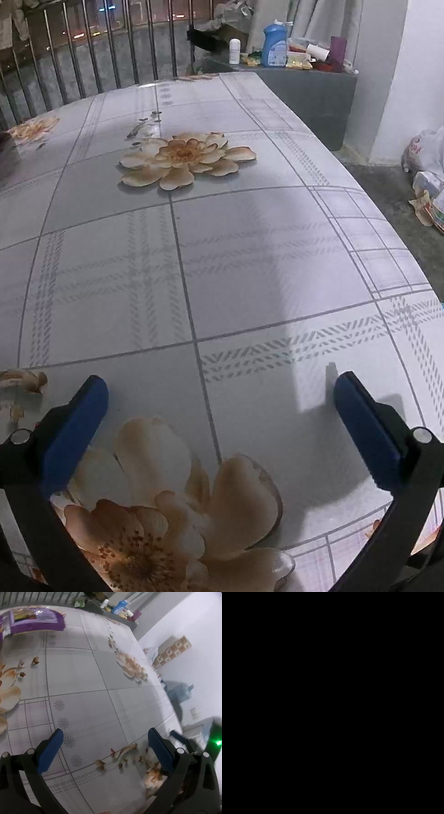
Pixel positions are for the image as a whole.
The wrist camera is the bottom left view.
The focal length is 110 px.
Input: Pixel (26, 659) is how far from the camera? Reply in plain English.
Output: Pixel (26, 659) is at a depth of 11.6cm.
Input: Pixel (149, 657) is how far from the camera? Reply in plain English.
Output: Pixel (149, 657) is at a depth of 138.4cm.
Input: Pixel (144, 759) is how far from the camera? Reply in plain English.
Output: Pixel (144, 759) is at a depth of 16.4cm.
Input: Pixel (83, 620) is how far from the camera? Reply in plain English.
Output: Pixel (83, 620) is at a depth of 24.0cm.
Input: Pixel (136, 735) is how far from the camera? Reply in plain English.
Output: Pixel (136, 735) is at a depth of 17.7cm.
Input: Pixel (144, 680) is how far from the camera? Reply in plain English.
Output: Pixel (144, 680) is at a depth of 27.0cm.
